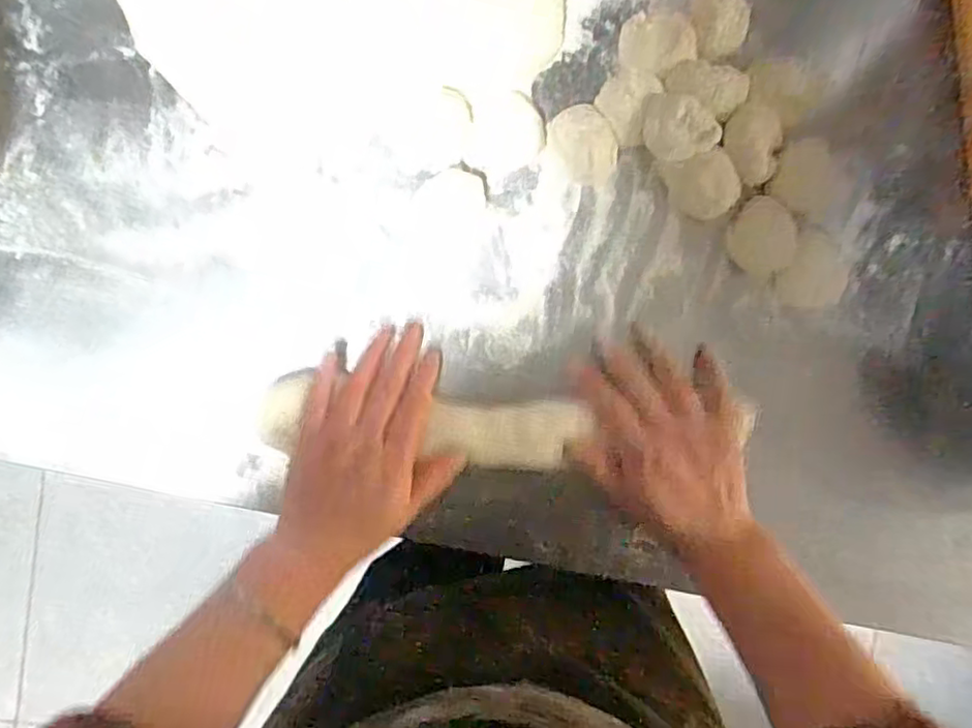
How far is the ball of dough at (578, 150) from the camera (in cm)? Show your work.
Endpoints: (582, 103), (582, 184)
Real size ≈ 5.1 cm
Size in the image = 184 − 103 = 81 px
Focal length ≈ 660 px
Depth = focal length × real size ÷ size in the image = 660 × 5.1 ÷ 81 = 41.6 cm
